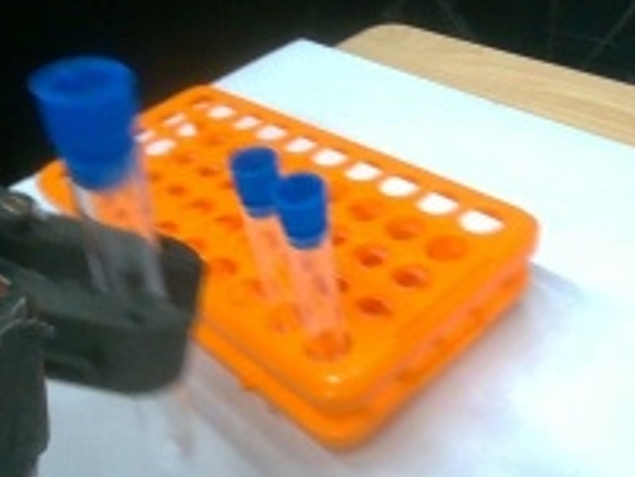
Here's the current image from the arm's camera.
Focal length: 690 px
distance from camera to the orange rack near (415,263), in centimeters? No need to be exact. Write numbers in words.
twenty-seven centimetres
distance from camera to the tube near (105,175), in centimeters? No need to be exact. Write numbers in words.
thirteen centimetres
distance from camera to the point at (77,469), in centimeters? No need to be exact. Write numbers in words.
twenty-seven centimetres
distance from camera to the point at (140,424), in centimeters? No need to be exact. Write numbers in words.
twenty-nine centimetres
